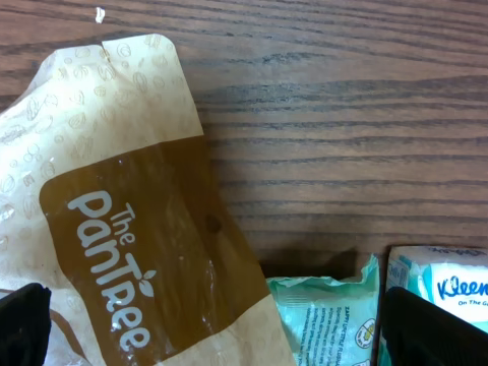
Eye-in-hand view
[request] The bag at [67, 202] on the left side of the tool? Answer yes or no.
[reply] yes
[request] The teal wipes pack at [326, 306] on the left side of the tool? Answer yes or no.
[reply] no
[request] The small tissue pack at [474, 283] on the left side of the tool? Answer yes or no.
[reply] no
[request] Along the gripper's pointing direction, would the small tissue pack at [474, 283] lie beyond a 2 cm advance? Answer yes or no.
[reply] yes
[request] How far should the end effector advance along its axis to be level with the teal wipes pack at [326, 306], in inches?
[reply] 1.0 in
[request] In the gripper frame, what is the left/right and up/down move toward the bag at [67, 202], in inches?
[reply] 2.0 in left; 0.8 in up
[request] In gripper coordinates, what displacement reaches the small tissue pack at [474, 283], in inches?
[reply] 4.1 in right; 1.0 in down; 1.4 in forward
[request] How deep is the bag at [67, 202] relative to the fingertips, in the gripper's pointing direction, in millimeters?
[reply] 22 mm
